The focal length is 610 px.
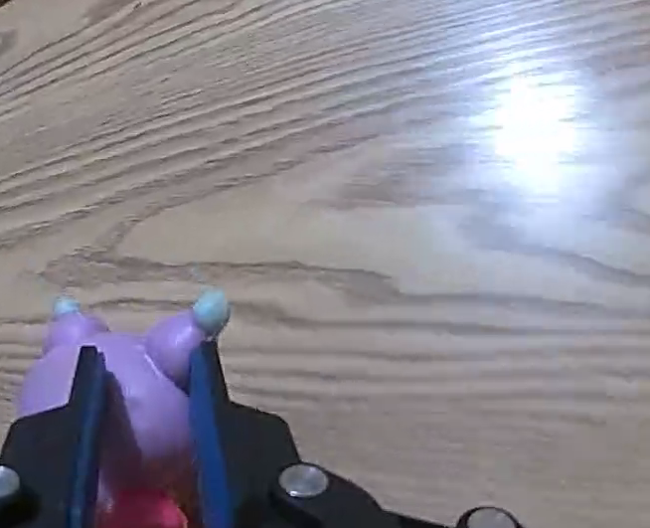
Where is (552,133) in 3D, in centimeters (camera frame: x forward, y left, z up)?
(16.1, -6.6, 3.4)

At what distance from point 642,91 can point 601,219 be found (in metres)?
0.041

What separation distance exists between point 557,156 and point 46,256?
0.191m

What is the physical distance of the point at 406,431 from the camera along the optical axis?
149mm

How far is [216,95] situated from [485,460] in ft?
0.517

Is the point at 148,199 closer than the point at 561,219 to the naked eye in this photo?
No

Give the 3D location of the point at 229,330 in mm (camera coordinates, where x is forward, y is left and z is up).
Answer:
(180, 28, -20)

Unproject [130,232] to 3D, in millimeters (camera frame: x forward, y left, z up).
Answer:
(210, 70, 11)

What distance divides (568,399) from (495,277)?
0.037 meters

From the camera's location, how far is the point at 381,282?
16.7 cm

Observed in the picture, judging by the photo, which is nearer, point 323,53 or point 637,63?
point 637,63

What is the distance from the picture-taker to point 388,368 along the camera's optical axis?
0.157m

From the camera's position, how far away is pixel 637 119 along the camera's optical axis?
0.498 ft

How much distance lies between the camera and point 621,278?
0.462ft

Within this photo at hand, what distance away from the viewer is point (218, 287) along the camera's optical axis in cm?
18.7

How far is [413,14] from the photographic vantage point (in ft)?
0.639

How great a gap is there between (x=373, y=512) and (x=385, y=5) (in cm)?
17.5

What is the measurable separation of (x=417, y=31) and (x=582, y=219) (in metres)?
0.085

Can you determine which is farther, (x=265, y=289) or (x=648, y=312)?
(x=265, y=289)

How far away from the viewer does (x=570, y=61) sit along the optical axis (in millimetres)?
165

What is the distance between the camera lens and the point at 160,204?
8.23 inches

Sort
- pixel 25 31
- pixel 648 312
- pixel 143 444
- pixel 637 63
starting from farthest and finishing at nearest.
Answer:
pixel 25 31, pixel 637 63, pixel 648 312, pixel 143 444

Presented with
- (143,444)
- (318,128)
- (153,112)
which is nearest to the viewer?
(143,444)
